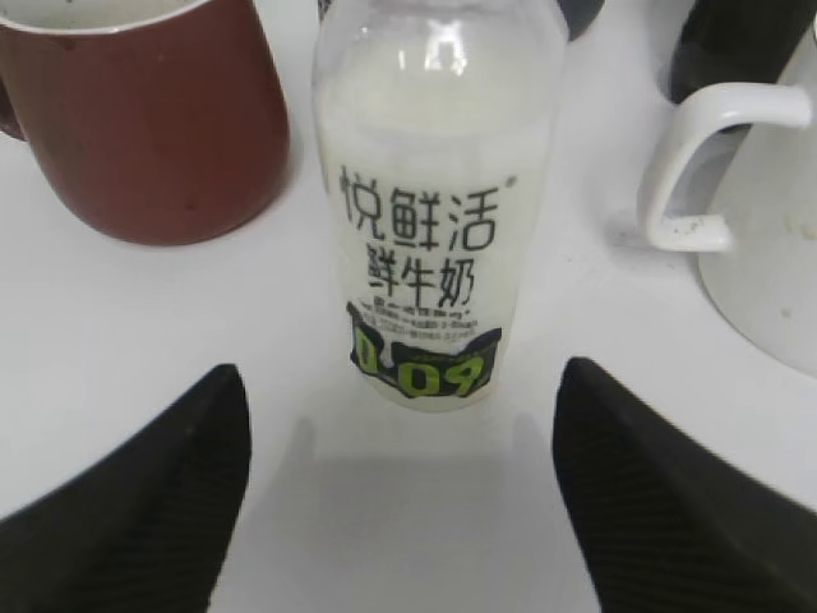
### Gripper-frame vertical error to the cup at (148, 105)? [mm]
The gripper should go 44 mm up.

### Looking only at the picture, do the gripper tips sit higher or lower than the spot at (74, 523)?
The gripper tips are higher in the picture.

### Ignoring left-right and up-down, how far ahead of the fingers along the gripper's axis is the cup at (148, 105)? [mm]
94 mm ahead.

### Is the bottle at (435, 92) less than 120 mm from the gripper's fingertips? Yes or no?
Yes

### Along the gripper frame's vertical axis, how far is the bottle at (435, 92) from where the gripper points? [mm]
It's 58 mm up in the gripper's frame.

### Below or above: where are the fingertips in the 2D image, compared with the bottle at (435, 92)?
The fingertips appear below the bottle at (435, 92) in the 2D image.

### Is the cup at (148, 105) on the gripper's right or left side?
The cup at (148, 105)? left.

